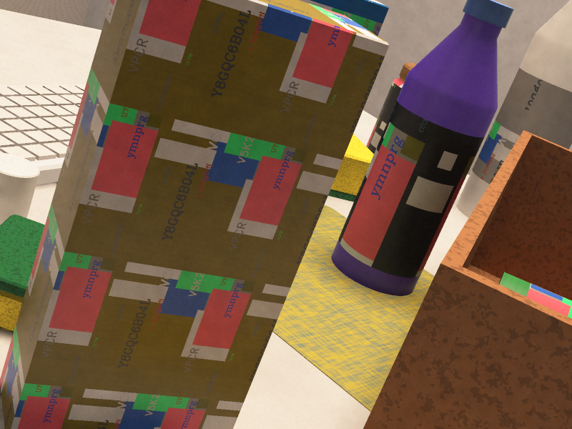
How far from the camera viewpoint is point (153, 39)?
27.9 centimetres

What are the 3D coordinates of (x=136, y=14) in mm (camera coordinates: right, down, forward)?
(-47, -63, 273)

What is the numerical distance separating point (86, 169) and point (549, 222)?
1.578 feet

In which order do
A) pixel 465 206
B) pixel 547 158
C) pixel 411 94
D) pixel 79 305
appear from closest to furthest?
pixel 79 305, pixel 411 94, pixel 547 158, pixel 465 206

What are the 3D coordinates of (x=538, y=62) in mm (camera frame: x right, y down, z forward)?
(235, -141, 809)

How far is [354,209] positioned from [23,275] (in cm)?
26.9

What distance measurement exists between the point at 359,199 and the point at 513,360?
0.293 m

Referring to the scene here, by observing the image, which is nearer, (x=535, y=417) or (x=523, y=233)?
(x=535, y=417)

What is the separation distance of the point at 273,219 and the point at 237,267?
0.077ft

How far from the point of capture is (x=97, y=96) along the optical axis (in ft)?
0.981

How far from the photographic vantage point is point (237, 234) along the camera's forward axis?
32.2 centimetres

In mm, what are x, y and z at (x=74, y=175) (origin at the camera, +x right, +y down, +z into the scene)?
(-75, -14, 308)

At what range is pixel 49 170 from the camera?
1.829 ft

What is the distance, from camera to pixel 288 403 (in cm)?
42.7

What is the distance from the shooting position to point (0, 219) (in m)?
0.486

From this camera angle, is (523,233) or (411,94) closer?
(411,94)

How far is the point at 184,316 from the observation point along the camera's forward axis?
1.085 ft

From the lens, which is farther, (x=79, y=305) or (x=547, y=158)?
(x=547, y=158)

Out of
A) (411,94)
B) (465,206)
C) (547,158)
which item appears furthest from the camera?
(465,206)

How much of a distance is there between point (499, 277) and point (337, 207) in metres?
0.145

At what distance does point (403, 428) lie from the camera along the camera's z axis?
1.107 feet

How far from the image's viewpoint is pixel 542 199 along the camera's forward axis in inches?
27.01

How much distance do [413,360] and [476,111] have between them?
10.56 inches
